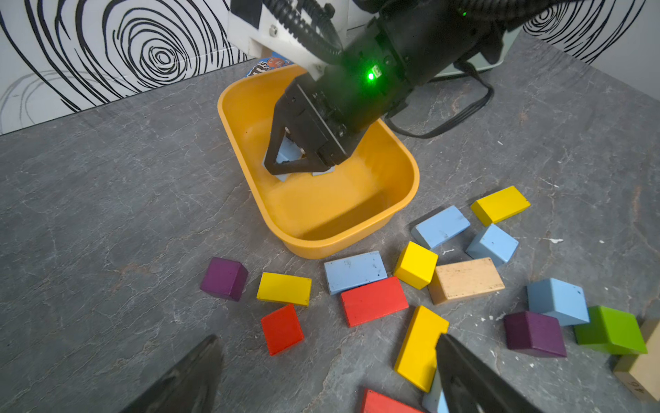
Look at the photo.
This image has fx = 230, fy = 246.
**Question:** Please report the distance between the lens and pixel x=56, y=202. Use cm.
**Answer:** Depth: 27.9 centimeters.

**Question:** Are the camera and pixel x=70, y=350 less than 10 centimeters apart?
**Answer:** No.

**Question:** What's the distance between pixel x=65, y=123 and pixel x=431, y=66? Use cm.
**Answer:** About 49.9 centimeters apart.

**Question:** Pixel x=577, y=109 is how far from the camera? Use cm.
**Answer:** The camera is 39.6 centimeters from pixel x=577, y=109.

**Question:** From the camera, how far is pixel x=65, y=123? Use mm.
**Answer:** Approximately 343 millimeters.

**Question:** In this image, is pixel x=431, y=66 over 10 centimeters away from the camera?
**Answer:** Yes.

